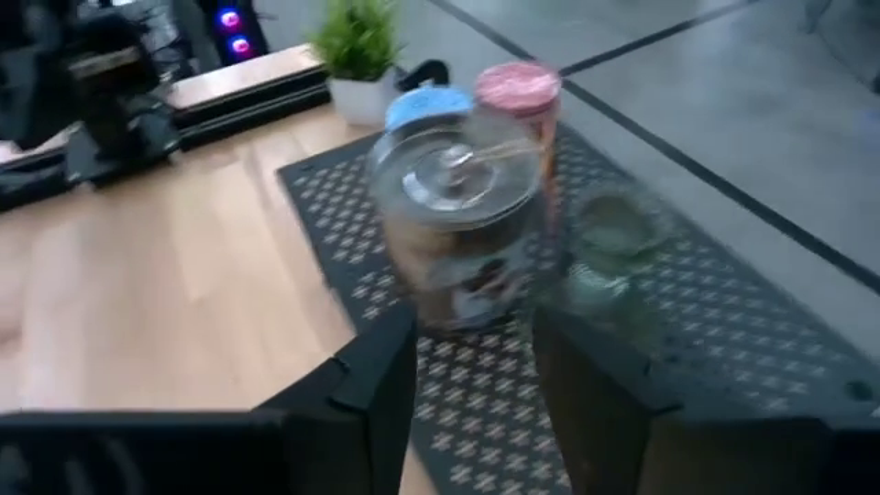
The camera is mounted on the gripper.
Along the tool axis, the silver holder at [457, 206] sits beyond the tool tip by 78 millimeters.
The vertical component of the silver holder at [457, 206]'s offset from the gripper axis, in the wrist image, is 8 millimeters up.
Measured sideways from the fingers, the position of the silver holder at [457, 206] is 3 millimeters to the left.
